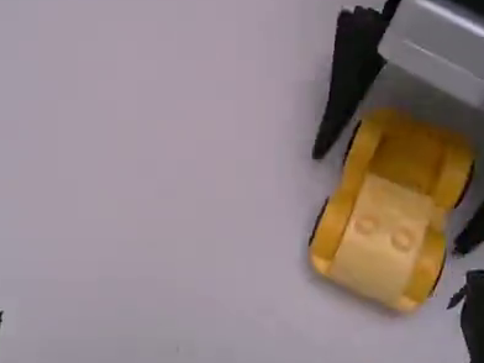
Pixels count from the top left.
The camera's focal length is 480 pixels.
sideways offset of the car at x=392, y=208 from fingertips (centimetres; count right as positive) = 7
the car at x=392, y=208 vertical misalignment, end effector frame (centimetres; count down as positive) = 6
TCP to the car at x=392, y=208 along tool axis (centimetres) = 11
